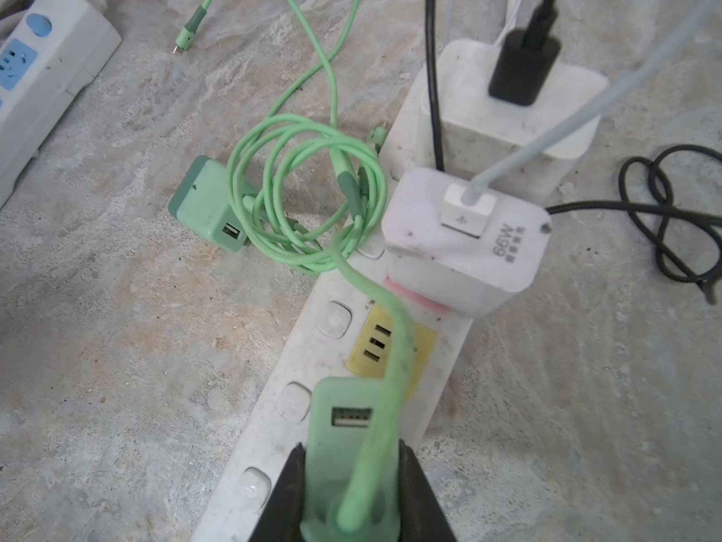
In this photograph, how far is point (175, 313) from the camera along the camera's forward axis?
0.660 feet

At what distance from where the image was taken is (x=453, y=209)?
0.319 feet

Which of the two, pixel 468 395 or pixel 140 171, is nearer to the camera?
pixel 468 395

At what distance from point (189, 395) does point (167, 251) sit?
0.309ft

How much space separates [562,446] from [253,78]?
30.0cm

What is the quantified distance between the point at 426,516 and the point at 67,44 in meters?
0.363

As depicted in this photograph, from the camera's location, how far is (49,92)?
0.240 m

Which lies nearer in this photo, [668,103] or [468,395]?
[468,395]

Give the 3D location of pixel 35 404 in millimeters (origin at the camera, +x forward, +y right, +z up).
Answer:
(201, -225, -86)

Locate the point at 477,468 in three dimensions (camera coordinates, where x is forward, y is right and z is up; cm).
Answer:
(15.5, 6.1, -9.7)

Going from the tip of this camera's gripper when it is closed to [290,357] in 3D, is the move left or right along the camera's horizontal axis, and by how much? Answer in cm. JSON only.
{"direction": "left", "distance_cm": 3.6}

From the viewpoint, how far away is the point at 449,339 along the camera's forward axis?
0.140 m

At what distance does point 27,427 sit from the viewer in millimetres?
198

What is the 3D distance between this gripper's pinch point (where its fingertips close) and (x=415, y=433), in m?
0.049

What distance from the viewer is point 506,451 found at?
155 mm

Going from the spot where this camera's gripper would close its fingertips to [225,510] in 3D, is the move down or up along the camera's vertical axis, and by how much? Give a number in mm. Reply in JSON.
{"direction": "down", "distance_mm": 58}

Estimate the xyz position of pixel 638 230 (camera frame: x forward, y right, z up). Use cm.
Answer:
(17.3, 15.4, 2.1)

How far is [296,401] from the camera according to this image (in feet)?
0.480

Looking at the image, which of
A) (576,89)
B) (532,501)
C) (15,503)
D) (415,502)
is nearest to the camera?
(415,502)

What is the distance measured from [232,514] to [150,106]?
0.277 m

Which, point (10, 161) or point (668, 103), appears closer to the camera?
point (668, 103)

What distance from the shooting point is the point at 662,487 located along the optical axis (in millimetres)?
143

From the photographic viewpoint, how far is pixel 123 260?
0.217m

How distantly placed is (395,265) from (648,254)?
0.496 ft

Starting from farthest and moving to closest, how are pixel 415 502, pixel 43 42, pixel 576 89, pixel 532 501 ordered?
pixel 43 42, pixel 532 501, pixel 576 89, pixel 415 502

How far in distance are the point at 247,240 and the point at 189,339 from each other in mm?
71

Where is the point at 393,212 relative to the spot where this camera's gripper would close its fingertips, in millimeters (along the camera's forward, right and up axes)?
(14, 12, 74)
